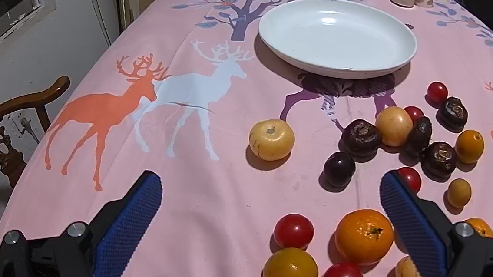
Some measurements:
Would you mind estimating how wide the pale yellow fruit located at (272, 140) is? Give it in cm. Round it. 4
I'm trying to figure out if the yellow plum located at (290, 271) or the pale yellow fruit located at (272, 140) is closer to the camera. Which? yellow plum
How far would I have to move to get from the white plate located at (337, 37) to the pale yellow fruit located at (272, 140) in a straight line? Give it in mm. 270
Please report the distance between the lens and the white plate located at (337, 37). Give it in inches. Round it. 17
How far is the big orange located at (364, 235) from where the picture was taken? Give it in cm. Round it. 16
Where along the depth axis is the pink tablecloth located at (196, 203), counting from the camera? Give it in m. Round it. 0.22
